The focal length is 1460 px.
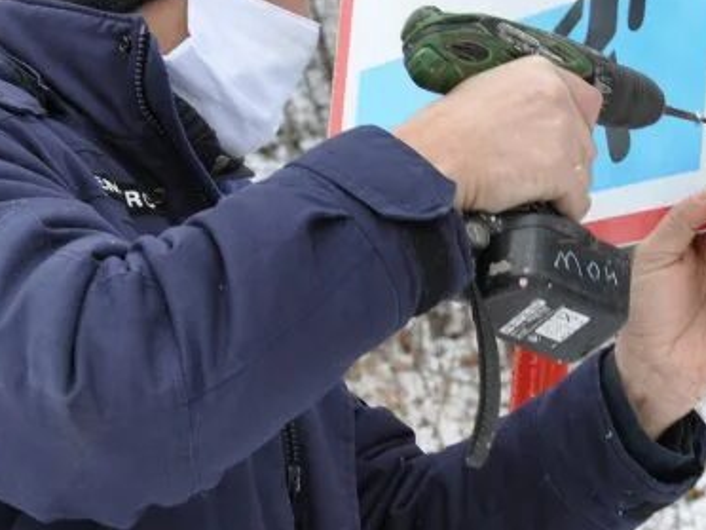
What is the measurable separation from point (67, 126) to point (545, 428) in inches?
28.6

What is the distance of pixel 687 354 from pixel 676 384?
4 cm

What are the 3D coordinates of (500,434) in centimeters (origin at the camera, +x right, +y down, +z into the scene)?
(20, 23, 196)

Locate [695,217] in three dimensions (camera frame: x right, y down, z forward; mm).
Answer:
(430, -60, 1815)

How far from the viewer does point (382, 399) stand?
6780 millimetres

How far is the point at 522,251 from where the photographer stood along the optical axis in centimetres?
144

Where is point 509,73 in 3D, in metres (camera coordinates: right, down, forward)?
(0.16, -0.20, 1.49)

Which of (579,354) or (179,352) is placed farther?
(579,354)

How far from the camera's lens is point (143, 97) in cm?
165

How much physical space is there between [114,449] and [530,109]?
55 centimetres

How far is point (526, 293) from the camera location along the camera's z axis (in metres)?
1.46

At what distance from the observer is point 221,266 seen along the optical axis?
1.23 metres

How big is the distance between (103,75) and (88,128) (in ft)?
0.21

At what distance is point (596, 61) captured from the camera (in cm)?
170

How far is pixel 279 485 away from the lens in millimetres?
1600

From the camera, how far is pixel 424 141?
1.41m

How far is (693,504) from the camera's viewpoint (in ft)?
18.0

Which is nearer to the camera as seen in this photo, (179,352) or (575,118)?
(179,352)

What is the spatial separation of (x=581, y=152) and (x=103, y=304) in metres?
0.55

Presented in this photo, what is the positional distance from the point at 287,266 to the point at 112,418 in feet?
0.62
